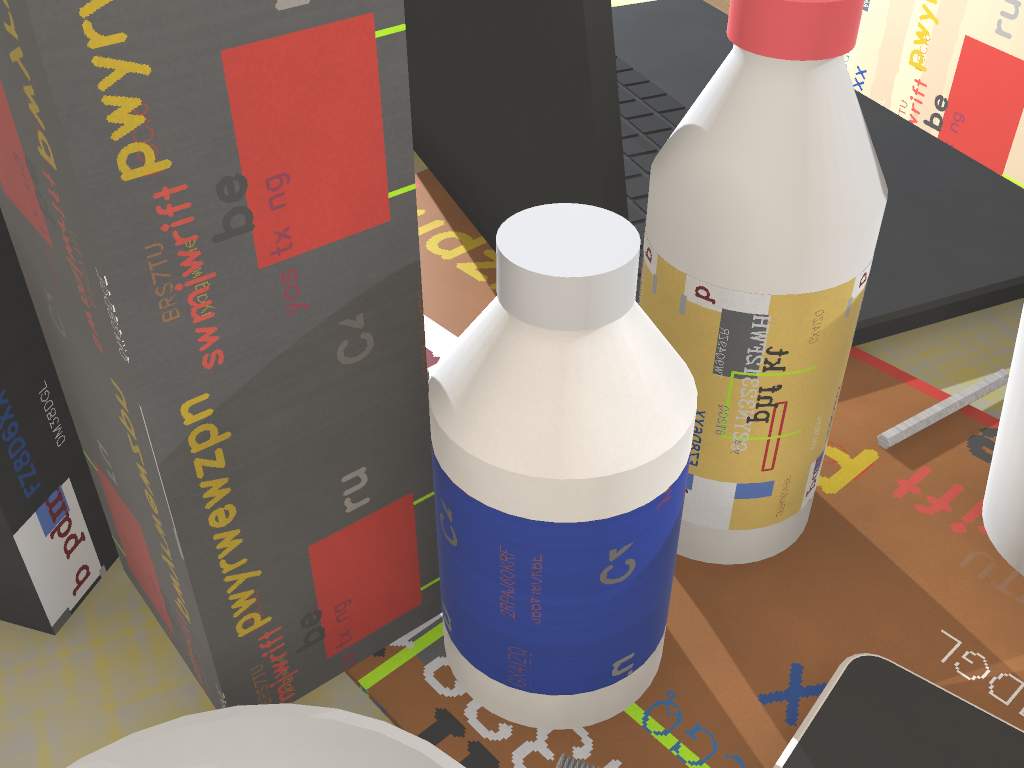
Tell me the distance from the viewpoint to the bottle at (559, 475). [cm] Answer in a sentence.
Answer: The z-distance from the camera to the bottle at (559, 475) is 21.9cm.
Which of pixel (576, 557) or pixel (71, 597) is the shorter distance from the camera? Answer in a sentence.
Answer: Checking pixel (576, 557) against pixel (71, 597), the one with less depth is pixel (576, 557).
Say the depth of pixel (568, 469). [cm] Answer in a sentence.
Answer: The distance between the lens and pixel (568, 469) is 21.9cm.
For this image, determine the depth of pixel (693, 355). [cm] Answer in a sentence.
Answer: Pixel (693, 355) lies at roughly 27.8cm from the camera.
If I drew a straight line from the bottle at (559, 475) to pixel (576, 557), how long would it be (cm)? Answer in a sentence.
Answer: The segment joining the bottle at (559, 475) and pixel (576, 557) has a length of 2.5cm.
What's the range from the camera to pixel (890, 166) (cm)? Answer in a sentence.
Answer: From where the picture was taken, pixel (890, 166) is about 49.9cm away.
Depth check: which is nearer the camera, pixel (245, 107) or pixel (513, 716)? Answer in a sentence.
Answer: From the camera's viewpoint, the closer of pixel (245, 107) and pixel (513, 716) is pixel (245, 107).
